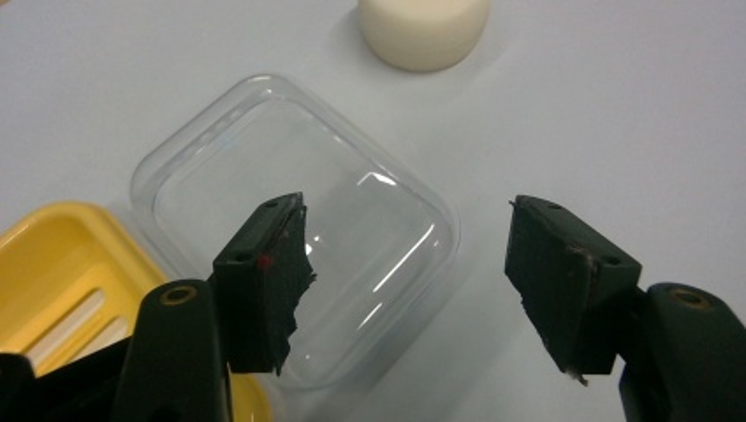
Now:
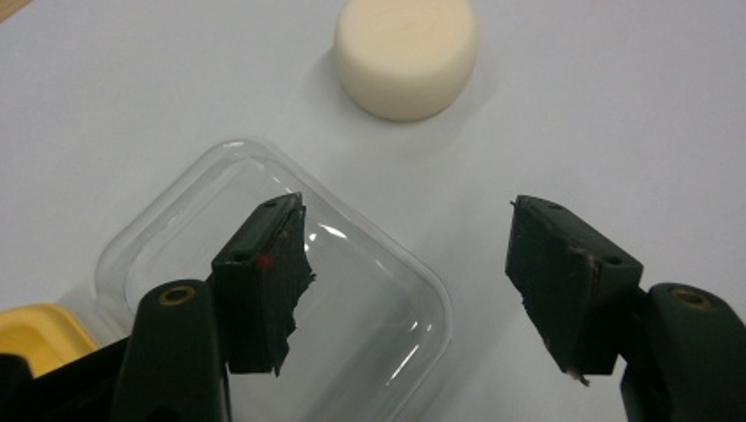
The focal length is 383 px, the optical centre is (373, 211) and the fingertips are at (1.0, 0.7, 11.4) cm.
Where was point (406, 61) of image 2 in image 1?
[424, 8]
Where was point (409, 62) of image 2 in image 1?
[426, 9]
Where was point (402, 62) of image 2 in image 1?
[419, 9]
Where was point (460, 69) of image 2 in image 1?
[471, 23]
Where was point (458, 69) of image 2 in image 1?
[470, 22]
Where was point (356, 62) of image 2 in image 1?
[377, 7]
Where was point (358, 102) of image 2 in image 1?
[377, 51]
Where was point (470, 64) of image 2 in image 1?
[482, 21]
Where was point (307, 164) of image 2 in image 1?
[330, 102]
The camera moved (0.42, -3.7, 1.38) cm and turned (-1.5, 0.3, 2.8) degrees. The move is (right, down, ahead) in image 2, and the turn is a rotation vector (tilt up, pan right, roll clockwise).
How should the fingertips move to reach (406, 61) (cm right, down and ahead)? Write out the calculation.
Same point in image 1: (424, 8)
Lens distortion: small
Without the rotation = (424, 8) rotated by (1.5, -0.3, -2.8) degrees = (412, -7)
Shift in y = -7 − 61 = -68 px
Pixels from centre = -7 − 211 = -218 px
Depth = (focal length × move down − pixels from centre × move ahead) ÷ shift = (383 × (-3.7) − (-218) × 1.38) ÷ (-68) = (-1417.1 − (-300.84)) ÷ (-68) = -1116.26 ÷ (-68) = 16.4 cm
Right of the camera = (x − centre x) × depth ÷ focal length = (406 − 373) × 16.4 ÷ 383 = 1.4 cm
Down from the camera = (y − centre y) × depth ÷ focal length = (61 − 211) × 16.4 ÷ 383 = -6.4 cm
From the fingertips = (right, down, depth) − fingertips = (1.4, -6.4, 16.4) − (1.0, 0.7, 11.4) = (0.4, -7.1, 5.0) cm
Between the fingers? no
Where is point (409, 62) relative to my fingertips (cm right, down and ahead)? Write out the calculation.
Same point in image 1: (426, 9)
Lens distortion: small
Without the rotation = (426, 9) rotated by (1.5, -0.3, -2.8) degrees = (414, -6)
Shift in y = -6 − 62 = -68 px
Pixels from centre = -6 − 211 = -217 px
Depth = (focal length × move down − pixels from centre × move ahead) ÷ shift = (383 × (-3.7) − (-217) × 1.38) ÷ (-68) = (-1417.1 − (-299.46)) ÷ (-68) = -1117.64 ÷ (-68) = 16.4 cm
Right of the camera = (x − centre x) × depth ÷ focal length = (409 − 373) × 16.4 ÷ 383 = 1.5 cm
Down from the camera = (y − centre y) × depth ÷ focal length = (62 − 211) × 16.4 ÷ 383 = -6.4 cm
From the fingertips = (right, down, depth) − fingertips = (1.5, -6.4, 16.4) − (1.0, 0.7, 11.4) = (0.5, -7.1, 5.0) cm
Between the fingers? no
